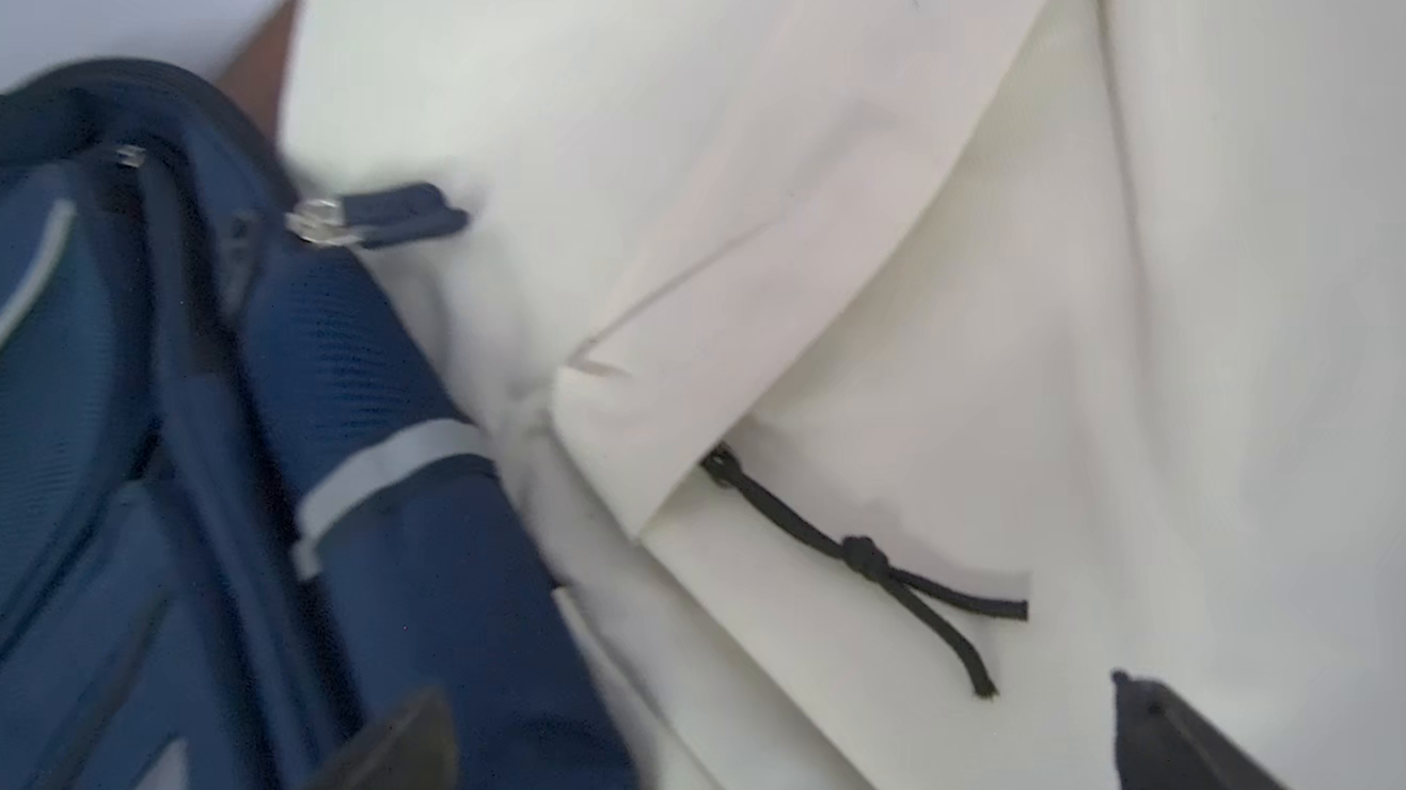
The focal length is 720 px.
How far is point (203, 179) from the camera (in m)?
0.241
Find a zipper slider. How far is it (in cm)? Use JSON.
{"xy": [395, 217], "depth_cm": 23.0}
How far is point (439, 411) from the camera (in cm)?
20.3
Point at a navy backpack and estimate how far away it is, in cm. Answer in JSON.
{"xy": [110, 523], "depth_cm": 22.0}
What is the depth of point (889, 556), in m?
0.180
